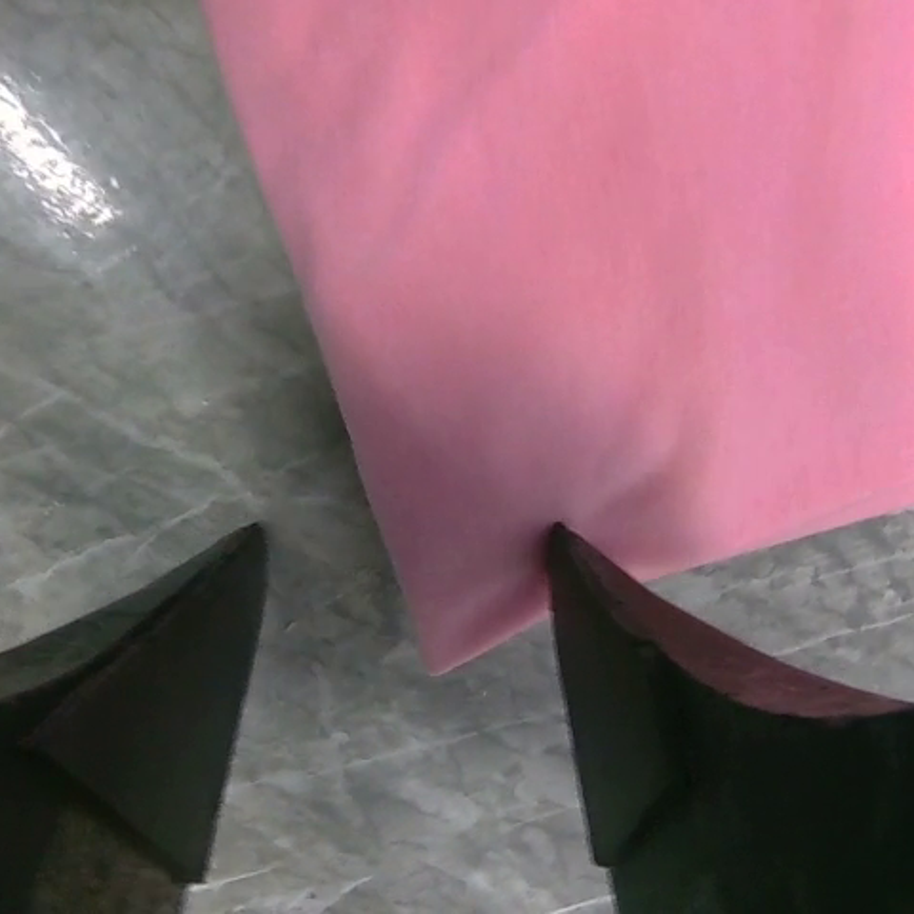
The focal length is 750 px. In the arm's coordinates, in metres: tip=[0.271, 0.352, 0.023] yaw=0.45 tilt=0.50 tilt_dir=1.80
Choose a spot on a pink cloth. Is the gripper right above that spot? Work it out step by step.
Pink cloth: pixel (663, 275)
Spot straight below the gripper: (402, 541)
Offset right in the image ≈ 0.046 m
Offset up in the image ≈ 0.052 m
Image right, in the arm's axes = (cos(yaw), sin(yaw)) = (cos(0.45), sin(0.45)) = (0.900, 0.435)
Image up, in the arm's axes = (-sin(yaw), cos(yaw)) = (-0.435, 0.900)
Move = offset right * image right + offset up * image up = 0.046 * (0.900, 0.435) + 0.052 * (-0.435, 0.900) = (0.019, 0.067) m
New position = tip + move = (0.271, 0.352) + (0.019, 0.067) = (0.290, 0.419) m
Distance to move = sqrt(0.019^2 + 0.067^2) = 0.070 m
Lined up (within 0.02 m)? 0.070 >= 0.02, so no
